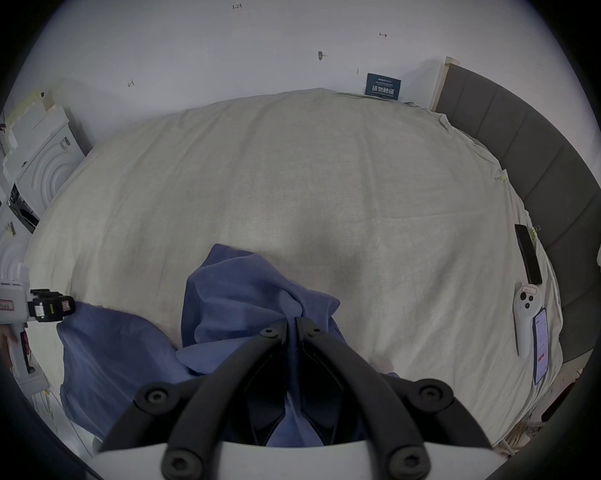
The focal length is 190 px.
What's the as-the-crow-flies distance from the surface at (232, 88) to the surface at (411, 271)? 0.976 meters.
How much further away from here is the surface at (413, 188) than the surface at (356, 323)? 0.103 meters.
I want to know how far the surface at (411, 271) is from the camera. 0.215 meters.
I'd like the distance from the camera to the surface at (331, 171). 0.312 meters.
